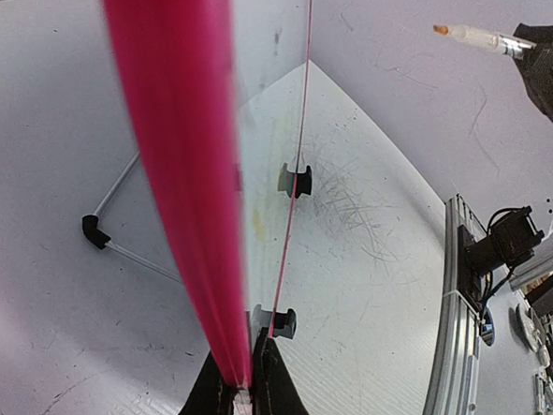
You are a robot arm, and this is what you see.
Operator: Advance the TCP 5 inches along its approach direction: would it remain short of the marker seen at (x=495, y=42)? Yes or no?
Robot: No
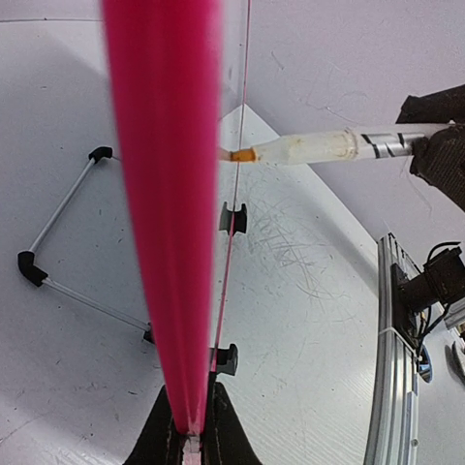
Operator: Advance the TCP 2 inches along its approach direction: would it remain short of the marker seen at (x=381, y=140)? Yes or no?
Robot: No
